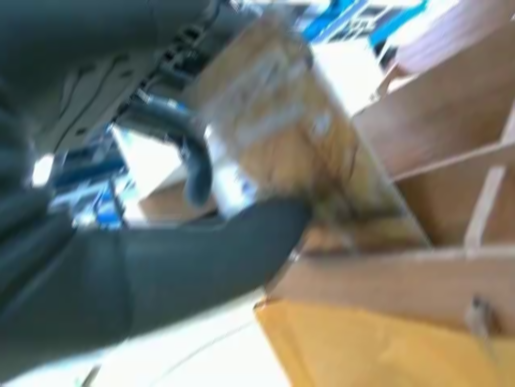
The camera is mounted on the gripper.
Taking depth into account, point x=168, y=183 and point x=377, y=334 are 37 inches apart.
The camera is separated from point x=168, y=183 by 38 inches.
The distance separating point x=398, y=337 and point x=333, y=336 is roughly 1 inch.
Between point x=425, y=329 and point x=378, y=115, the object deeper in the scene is point x=378, y=115.
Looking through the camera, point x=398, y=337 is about 3 inches away.
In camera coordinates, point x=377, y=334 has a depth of 3 inches.
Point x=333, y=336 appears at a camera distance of 4 inches.
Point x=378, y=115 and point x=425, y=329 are 5 inches apart.
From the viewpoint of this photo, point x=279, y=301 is 5 inches away.
